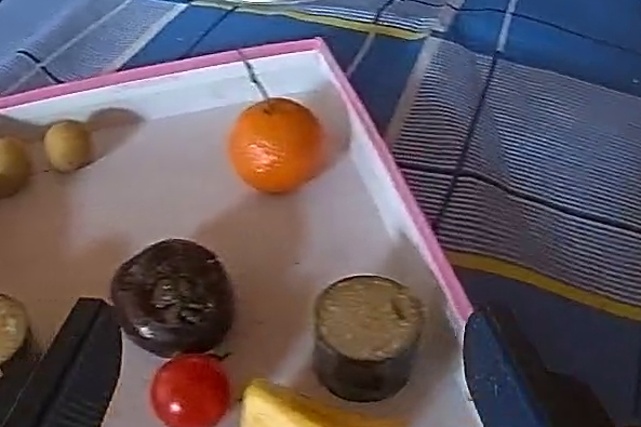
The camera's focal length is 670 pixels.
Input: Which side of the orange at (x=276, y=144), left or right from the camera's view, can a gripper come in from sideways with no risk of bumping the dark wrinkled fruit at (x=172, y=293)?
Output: right
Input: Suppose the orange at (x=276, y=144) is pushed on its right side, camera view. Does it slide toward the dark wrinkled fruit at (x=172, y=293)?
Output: yes
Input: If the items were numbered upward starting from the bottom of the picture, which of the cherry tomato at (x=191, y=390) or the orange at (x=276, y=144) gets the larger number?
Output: the orange
